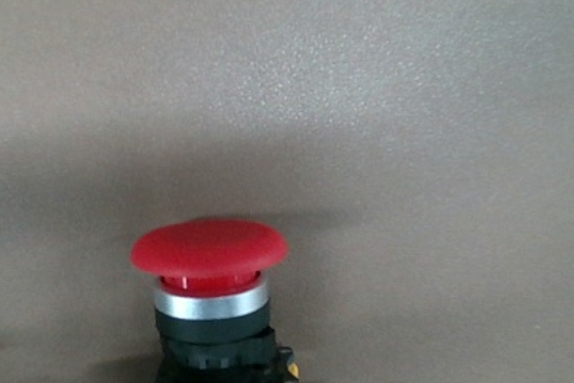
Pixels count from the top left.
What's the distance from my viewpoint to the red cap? 14.1 centimeters
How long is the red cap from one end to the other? 3.9 centimeters
